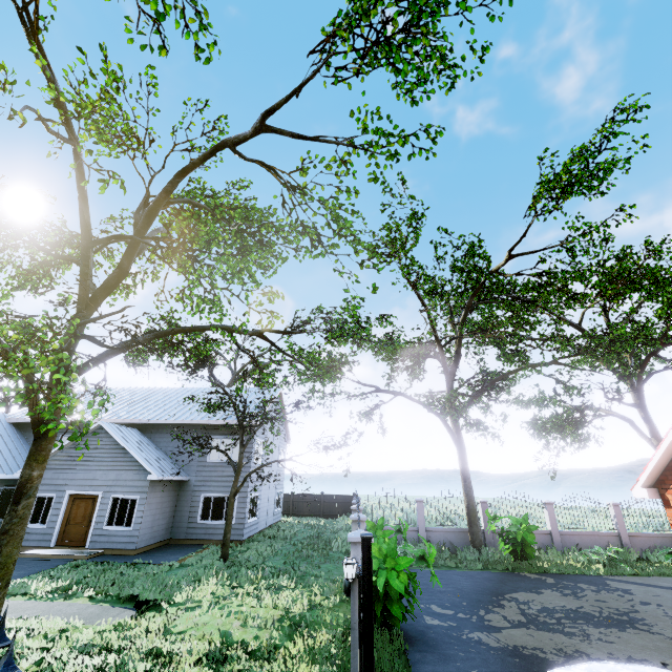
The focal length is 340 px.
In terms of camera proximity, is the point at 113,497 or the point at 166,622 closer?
the point at 166,622

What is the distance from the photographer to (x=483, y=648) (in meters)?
7.55

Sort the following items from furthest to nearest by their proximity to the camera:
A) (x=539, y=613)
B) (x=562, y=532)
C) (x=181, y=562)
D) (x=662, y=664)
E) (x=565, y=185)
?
(x=562, y=532) → (x=181, y=562) → (x=565, y=185) → (x=539, y=613) → (x=662, y=664)

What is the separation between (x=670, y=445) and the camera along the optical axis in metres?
7.89

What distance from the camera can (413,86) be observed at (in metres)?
7.54

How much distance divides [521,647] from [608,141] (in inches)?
561

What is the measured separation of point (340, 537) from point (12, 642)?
21.0 metres

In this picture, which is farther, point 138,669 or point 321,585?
point 321,585

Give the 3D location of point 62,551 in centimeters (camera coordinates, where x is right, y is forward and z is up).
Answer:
(-1166, 1433, -920)

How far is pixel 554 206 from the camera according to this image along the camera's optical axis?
1348 cm

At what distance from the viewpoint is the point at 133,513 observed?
1522 centimetres

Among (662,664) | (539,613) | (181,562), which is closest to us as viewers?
(662,664)

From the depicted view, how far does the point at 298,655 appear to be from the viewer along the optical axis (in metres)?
6.53

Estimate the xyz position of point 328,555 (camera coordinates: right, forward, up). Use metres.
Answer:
(-0.35, 15.10, -9.89)

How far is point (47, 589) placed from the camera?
399 inches

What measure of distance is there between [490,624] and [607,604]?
4724 millimetres

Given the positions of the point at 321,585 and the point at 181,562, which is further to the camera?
the point at 181,562

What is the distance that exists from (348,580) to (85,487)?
631 inches

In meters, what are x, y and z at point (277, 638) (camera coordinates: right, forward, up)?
(-1.29, 7.43, -6.69)

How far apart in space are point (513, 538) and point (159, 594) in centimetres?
1386

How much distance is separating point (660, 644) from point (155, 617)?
1225 centimetres

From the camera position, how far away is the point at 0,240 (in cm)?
1039

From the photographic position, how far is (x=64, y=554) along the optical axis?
1382cm
